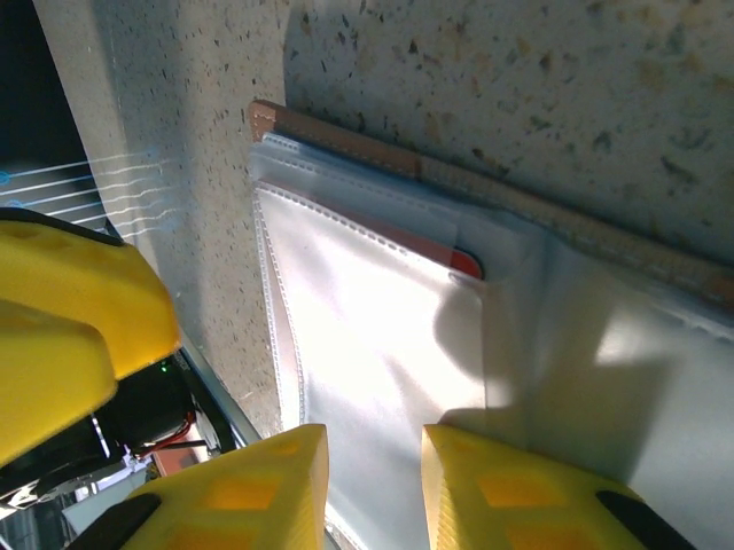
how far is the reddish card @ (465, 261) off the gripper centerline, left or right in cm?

1.3 centimetres right

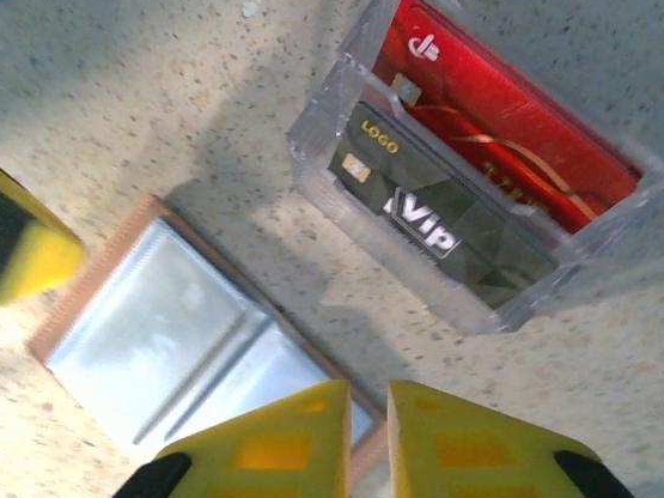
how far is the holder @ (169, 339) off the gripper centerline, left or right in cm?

9.0 centimetres left

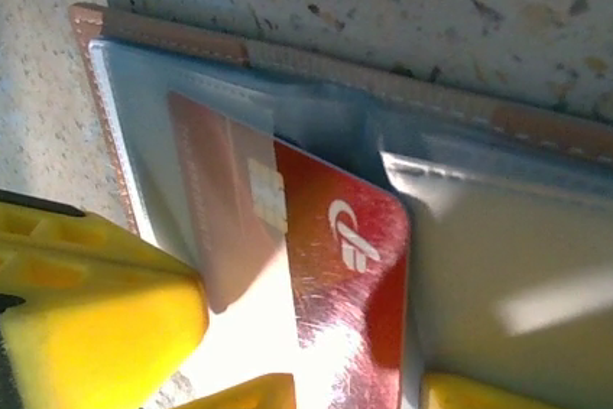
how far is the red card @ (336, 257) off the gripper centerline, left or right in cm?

0.4 centimetres left

